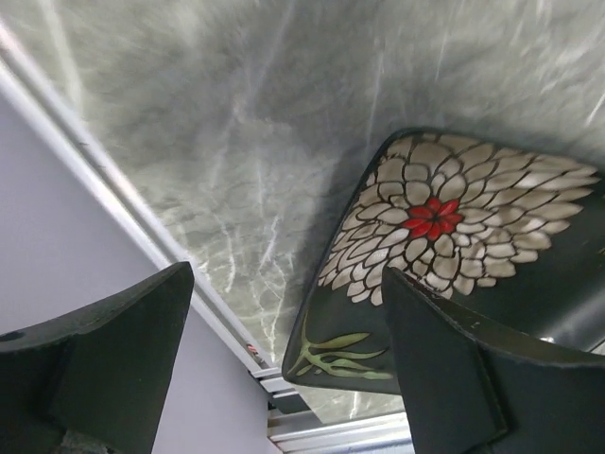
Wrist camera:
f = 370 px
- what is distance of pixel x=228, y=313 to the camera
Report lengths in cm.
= 26.4
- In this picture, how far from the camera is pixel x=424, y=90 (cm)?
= 15.7
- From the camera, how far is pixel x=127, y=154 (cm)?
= 17.4
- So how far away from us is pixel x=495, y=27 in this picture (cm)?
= 14.2
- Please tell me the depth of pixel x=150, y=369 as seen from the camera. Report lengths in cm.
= 10.9
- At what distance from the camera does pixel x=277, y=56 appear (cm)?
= 14.7
